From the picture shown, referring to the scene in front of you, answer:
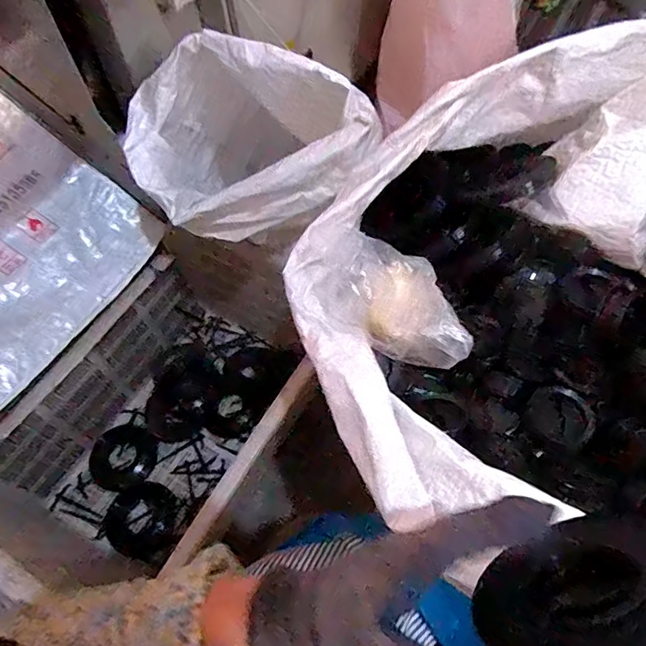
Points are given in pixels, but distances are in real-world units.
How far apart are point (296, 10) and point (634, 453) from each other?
1015 millimetres

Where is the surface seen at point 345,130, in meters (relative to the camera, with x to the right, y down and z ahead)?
(0.031, -0.267, 0.687)

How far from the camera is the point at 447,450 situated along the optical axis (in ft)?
1.512

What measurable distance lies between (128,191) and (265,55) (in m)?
0.385

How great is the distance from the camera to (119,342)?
941 millimetres

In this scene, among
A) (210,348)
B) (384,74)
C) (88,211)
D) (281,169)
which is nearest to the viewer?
(281,169)

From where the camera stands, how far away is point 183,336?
1.087m

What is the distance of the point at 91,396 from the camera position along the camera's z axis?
36.70 inches

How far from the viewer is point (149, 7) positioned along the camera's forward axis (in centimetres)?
78.7

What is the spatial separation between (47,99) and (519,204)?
2.720ft

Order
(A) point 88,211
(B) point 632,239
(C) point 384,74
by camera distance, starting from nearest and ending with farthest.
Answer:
(B) point 632,239 → (A) point 88,211 → (C) point 384,74

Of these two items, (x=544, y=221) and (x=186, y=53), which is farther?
(x=186, y=53)

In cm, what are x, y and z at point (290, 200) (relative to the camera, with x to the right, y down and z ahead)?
(-4.8, -18.2, 73.2)

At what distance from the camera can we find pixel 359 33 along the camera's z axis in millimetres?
1288

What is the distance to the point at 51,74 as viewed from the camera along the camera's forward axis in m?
0.895

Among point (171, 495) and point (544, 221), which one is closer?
point (544, 221)

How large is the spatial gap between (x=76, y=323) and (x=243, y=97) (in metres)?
0.516

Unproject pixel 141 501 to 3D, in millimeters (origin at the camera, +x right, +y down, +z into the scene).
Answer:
(-346, 340, 942)

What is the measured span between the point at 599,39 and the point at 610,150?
123mm

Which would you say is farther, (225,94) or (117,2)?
(225,94)

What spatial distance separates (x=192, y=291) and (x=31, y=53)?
0.501 m

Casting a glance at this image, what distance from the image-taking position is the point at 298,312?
0.544 metres

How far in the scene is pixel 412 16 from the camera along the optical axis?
1100mm
